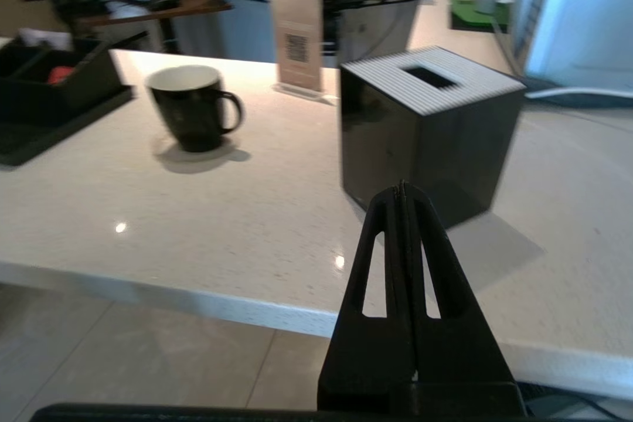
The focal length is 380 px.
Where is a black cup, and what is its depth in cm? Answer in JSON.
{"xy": [191, 111], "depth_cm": 47.0}
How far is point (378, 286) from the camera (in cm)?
33.9
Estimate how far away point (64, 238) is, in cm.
38.6
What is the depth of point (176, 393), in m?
1.105
